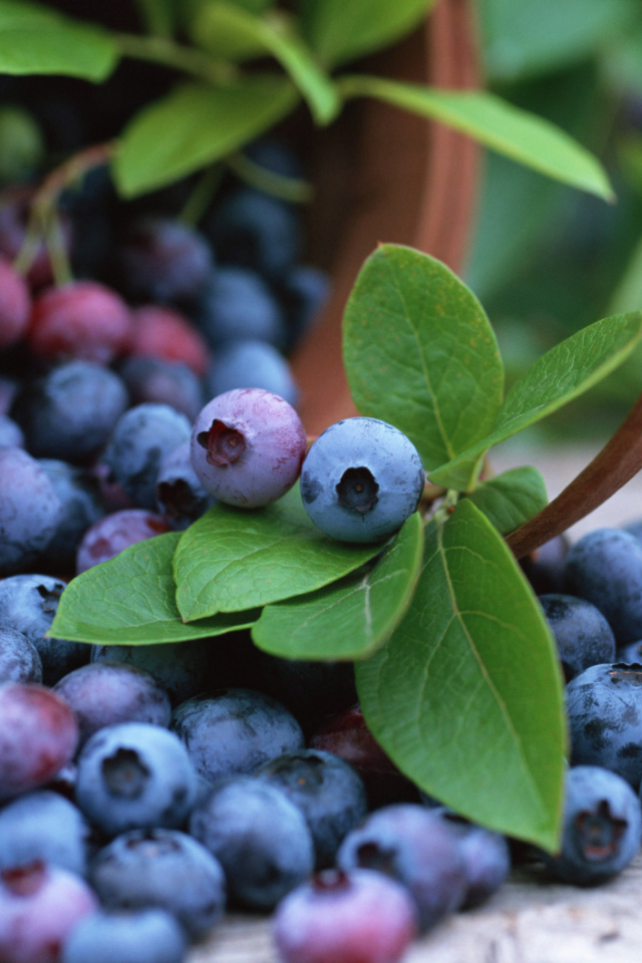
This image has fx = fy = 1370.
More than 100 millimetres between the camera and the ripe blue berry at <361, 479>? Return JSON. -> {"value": true}
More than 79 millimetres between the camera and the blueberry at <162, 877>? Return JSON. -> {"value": true}
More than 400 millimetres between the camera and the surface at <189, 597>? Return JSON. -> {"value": false}
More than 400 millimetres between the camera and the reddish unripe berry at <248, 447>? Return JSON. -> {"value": false}
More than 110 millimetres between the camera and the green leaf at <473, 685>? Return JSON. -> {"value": true}
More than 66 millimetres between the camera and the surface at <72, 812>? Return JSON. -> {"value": true}
